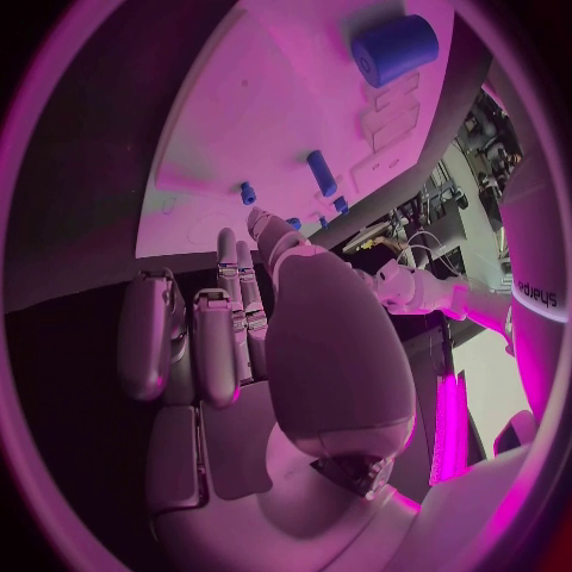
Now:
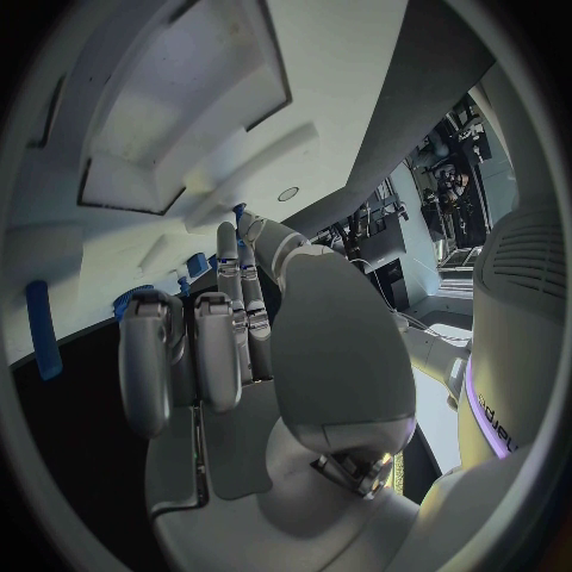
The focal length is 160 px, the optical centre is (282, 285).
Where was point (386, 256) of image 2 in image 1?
[447, 243]
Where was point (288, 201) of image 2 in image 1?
[389, 171]
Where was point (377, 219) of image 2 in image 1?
[436, 206]
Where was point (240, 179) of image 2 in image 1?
[384, 152]
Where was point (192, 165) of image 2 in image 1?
[389, 140]
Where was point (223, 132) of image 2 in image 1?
[399, 133]
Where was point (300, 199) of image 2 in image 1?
[394, 171]
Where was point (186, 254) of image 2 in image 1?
[339, 194]
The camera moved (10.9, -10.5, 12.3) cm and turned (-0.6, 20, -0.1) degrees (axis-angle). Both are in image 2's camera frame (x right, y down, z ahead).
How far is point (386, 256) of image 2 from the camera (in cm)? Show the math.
Same point in image 1: (447, 243)
Lens distortion: too large to triangulate
Depth ~ 131.9 cm
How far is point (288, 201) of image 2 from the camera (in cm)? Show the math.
Same point in image 1: (389, 171)
Lens distortion: too large to triangulate
Depth ~ 17.6 cm
